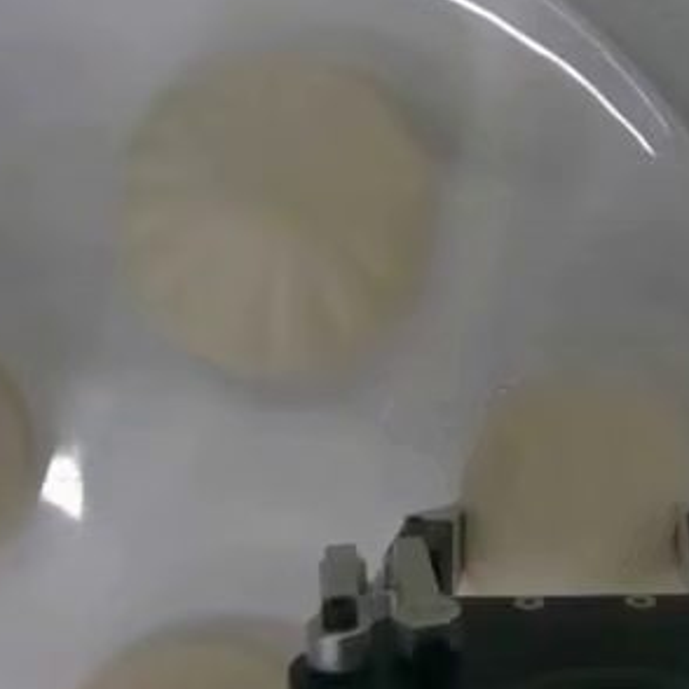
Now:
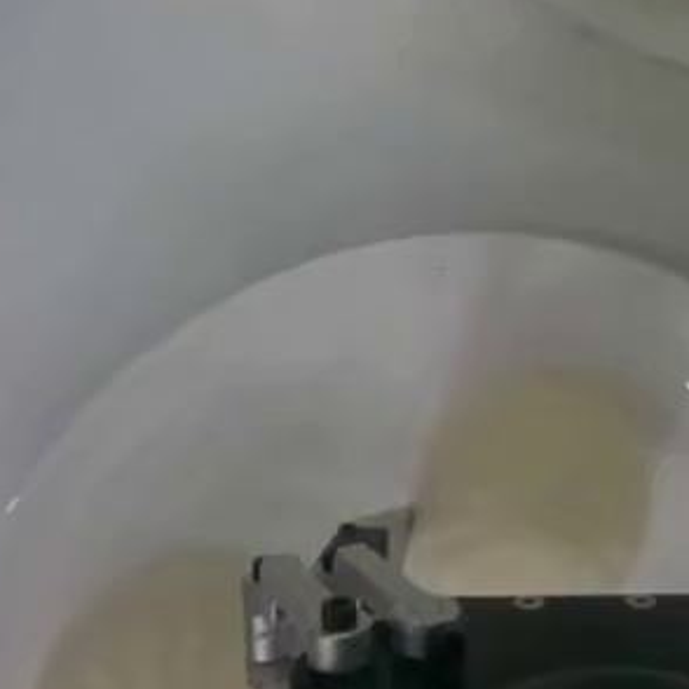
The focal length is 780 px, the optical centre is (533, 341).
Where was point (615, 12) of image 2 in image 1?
out of view
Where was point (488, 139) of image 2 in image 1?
out of view
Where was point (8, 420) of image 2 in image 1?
out of view
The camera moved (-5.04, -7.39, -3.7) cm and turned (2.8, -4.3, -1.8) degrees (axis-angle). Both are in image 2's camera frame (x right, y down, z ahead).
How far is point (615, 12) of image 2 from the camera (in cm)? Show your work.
In image 1: out of view, so can't triangulate
Estimated depth: about 25.8 cm
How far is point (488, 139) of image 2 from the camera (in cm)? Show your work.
In image 1: out of view, so can't triangulate
Estimated depth: about 25.5 cm
